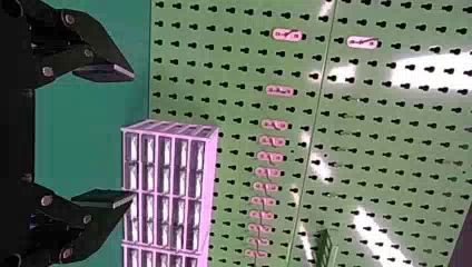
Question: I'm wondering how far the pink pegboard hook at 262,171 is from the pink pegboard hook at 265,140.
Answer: ~10.0 centimetres

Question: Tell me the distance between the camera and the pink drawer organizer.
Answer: ~59.0 centimetres

